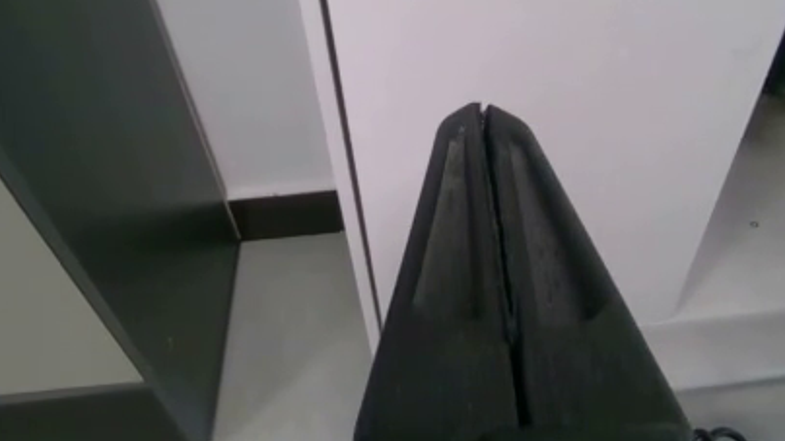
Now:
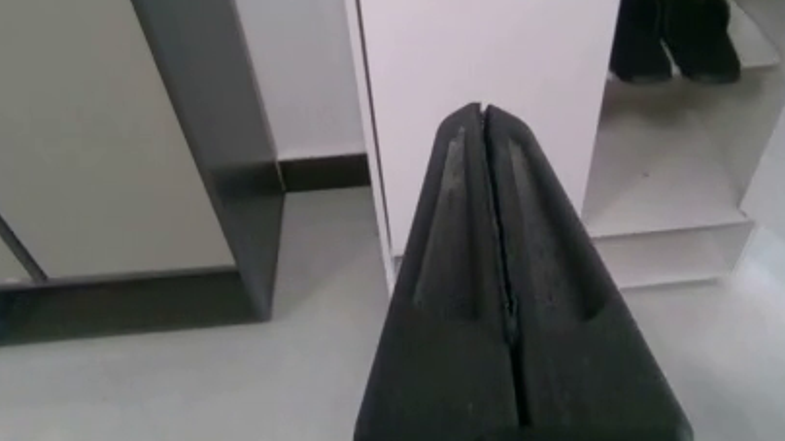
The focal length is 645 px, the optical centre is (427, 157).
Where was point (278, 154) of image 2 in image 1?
[228, 192]
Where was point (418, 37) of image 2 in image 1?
[431, 21]
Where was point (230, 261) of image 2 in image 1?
[135, 375]
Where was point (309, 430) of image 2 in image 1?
out of view
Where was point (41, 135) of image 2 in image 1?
out of view
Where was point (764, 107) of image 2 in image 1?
out of view
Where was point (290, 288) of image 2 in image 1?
[242, 386]
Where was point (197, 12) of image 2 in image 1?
out of view
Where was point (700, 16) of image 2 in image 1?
out of view
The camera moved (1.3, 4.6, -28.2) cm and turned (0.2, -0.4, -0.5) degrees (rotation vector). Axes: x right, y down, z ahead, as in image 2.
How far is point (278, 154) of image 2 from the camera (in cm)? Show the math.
Match in image 1: (228, 192)
Lens distortion: small
Without the rotation = (228, 192) rotated by (-0.2, 0.4, 0.5) degrees = (233, 192)
Parallax in x = 233 - 278 = -45 px
Pixels from centre = 233 - 427 = -194 px
Depth = (focal length * move right - pixels from centre * move ahead) / parallax = (645 * 1.3 - (-194) * (-28.2)) / (-45) = (838.5 - 5470.8) / (-45) = -4632.3 / (-45) = 102.9 cm
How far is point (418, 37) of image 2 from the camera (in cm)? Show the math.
Match in image 1: (431, 21)
Lens distortion: small
Without the rotation = (431, 21) rotated by (-0.2, 0.4, 0.5) degrees = (437, 23)
Parallax in x = 437 - 418 = 19 px
Pixels from centre = 437 - 427 = 10 px
Depth = (focal length * move right - pixels from centre * move ahead) / parallax = (645 * 1.3 - 10 * (-28.2)) / 19 = (838.5 - (-282)) / 19 = 1120.5 / 19 = 59.0 cm
